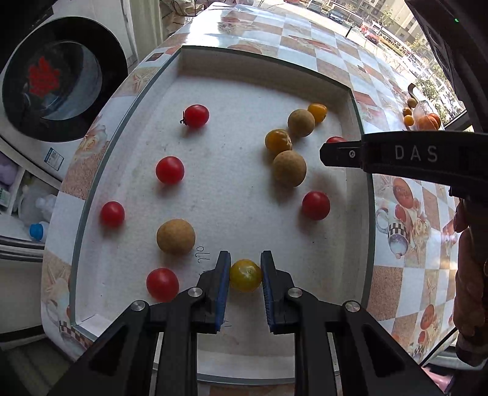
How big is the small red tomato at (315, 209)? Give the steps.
Actual size ≈ 2.2 cm
Edge pixels: (315, 191), (315, 220)
Size in the image = 220 - 191 = 29 px
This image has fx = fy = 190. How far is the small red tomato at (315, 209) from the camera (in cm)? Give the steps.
Depth = focal length × actual size / size in the image = 190 × 2.2 / 29 = 14.4 cm
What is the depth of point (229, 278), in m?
0.115
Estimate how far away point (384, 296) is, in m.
0.145
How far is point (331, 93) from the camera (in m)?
0.182
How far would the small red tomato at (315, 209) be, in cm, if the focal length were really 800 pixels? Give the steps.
Depth = focal length × actual size / size in the image = 800 × 2.2 / 29 = 60.7 cm
